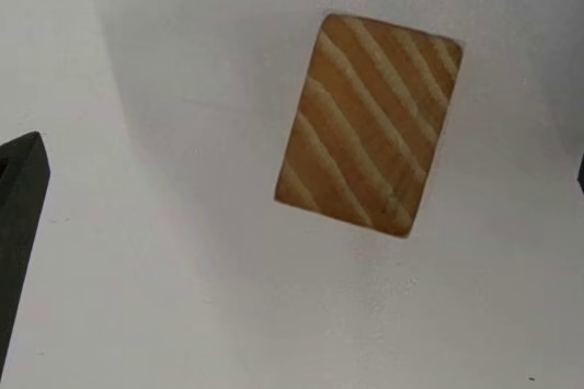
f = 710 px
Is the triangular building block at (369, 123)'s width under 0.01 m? No
